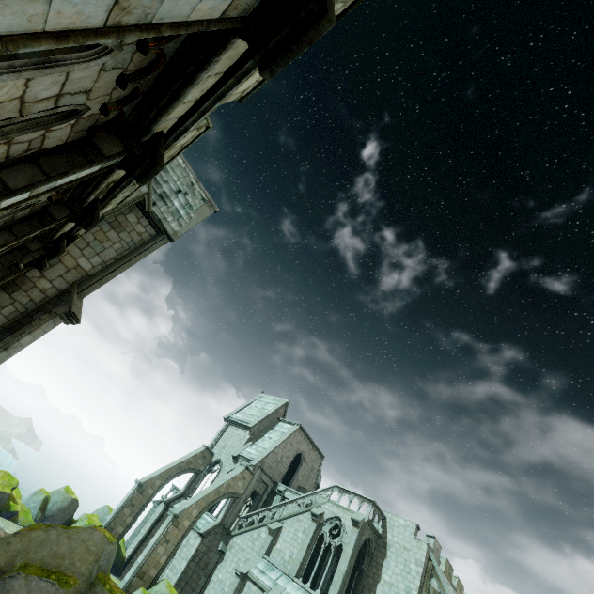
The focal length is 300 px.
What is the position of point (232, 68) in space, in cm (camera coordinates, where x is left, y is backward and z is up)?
(74, -341, 260)

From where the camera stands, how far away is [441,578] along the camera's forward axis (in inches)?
776

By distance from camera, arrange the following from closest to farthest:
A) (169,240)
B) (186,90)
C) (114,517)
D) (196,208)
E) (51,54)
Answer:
(51,54) < (186,90) < (169,240) < (196,208) < (114,517)

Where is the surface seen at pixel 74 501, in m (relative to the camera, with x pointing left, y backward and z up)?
(18.08, -24.40, -16.60)

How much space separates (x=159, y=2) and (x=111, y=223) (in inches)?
566

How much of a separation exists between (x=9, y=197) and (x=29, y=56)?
175 centimetres

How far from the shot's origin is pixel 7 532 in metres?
18.5

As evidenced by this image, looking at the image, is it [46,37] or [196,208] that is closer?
[46,37]

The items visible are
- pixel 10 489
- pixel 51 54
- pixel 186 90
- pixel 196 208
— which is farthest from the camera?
pixel 10 489

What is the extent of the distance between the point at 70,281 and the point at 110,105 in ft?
38.8

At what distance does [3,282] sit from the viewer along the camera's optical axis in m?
10.6

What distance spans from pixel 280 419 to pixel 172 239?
27261mm

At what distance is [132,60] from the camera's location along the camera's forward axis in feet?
8.74

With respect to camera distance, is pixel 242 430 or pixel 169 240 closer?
pixel 169 240

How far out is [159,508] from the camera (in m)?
31.3

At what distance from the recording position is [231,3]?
6.76 feet

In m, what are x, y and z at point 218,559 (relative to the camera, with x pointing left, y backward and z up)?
(6.39, -24.40, -21.27)

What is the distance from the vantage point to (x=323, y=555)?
2339cm

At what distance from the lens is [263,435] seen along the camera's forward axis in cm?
3378

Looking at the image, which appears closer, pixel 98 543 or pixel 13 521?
pixel 98 543

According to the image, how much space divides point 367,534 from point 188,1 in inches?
1109

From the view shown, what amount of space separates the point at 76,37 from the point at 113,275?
14012mm

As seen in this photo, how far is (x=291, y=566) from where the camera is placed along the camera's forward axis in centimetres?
2125
